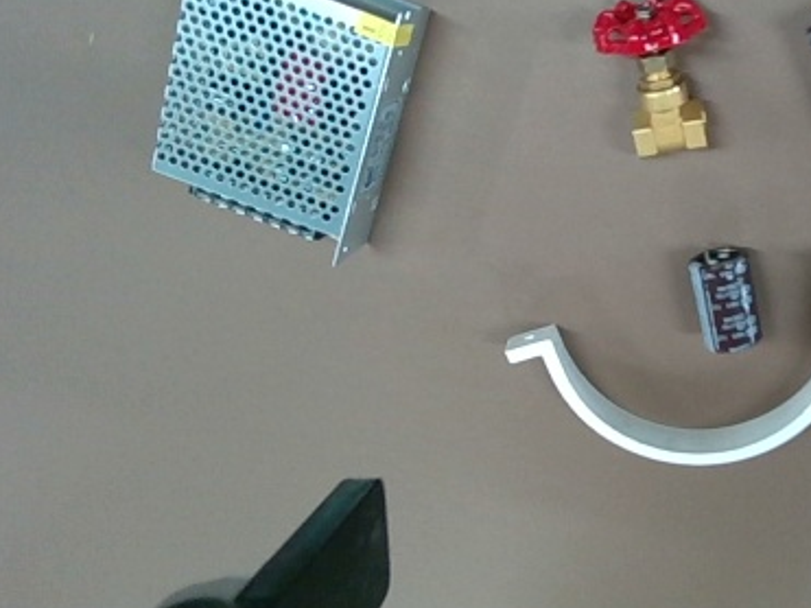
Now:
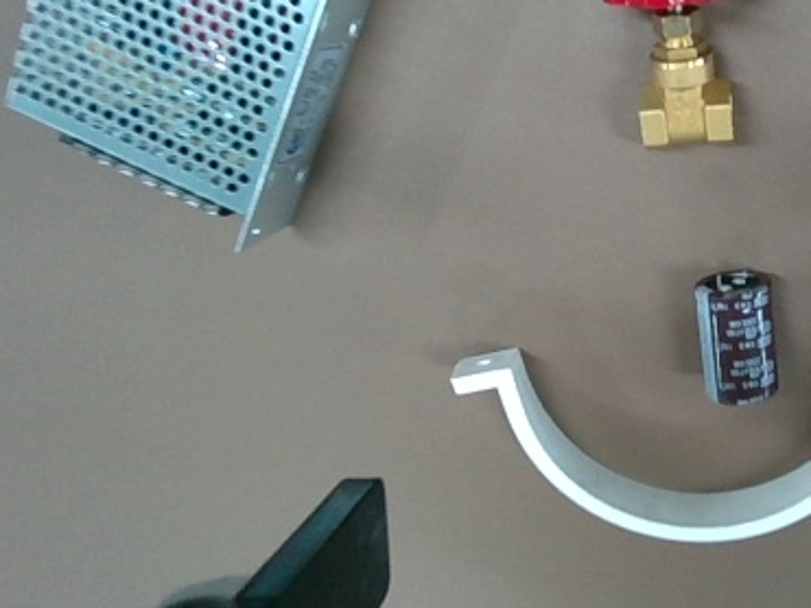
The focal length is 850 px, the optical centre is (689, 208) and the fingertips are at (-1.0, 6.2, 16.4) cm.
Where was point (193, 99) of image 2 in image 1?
[291, 152]
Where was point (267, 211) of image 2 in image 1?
[352, 232]
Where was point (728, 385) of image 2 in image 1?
[721, 337]
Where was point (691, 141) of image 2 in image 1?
[675, 149]
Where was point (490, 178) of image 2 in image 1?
[521, 191]
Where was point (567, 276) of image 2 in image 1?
[588, 263]
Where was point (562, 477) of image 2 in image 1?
[600, 423]
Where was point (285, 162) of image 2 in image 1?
[363, 194]
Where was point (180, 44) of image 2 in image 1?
[279, 112]
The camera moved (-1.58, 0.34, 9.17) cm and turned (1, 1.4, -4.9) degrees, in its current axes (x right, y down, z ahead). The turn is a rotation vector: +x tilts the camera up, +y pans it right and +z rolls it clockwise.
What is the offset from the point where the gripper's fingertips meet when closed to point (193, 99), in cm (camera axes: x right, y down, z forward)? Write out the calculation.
Same point in image 1: (291, 152)
Lens distortion: small
With the camera's turn undone = (291, 152) rotated by (-1, -1.4, 4.9) degrees = (272, 131)
Parallax in x = 272 - 193 = 79 px
Pixels from centre = 272 - 689 = -417 px
Depth = (focal length · move right - pixels from centre · move ahead) / parallax = (850 · (-1.58) - (-417) · 9.17) / 79 = (-1343 - (-3823.89)) / 79 = 2480.89 / 79 = 31.4 cm
Right of the camera ≈ -18.5 cm
Down from the camera ≈ -4.1 cm
From the fingertips = (right, down, depth) - fingertips = (-18.5, -4.1, 31.4) - (-1.0, 6.2, 16.4) = (-17.5, -10.3, 15.0) cm
Between the fingers? no
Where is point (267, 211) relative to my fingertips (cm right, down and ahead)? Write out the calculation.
Same point in image 1: (352, 232)
Lens distortion: small
With the camera's turn undone = (352, 232) rotated by (-1, -1.4, 4.9) degrees = (326, 217)
Parallax in x = 326 - 267 = 59 px
Pixels from centre = 326 - 689 = -363 px
Depth = (focal length · move right - pixels from centre · move ahead) / parallax = (850 · (-1.58) - (-363) · 9.17) / 59 = (-1343 - (-3328.71)) / 59 = 1985.71 / 59 = 33.7 cm
Right of the camera = (x - centre x) · depth / focal length = (267 - 689) · 33.7 / 850 = -16.7 cm
Down from the camera = (y - centre y) · depth / focal length = (211 - 208) · 33.7 / 850 = 0.1 cm
From the fingertips = (right, down, depth) - fingertips = (-16.7, 0.1, 33.7) - (-1.0, 6.2, 16.4) = (-15.7, -6.1, 17.3) cm
Between the fingers? no
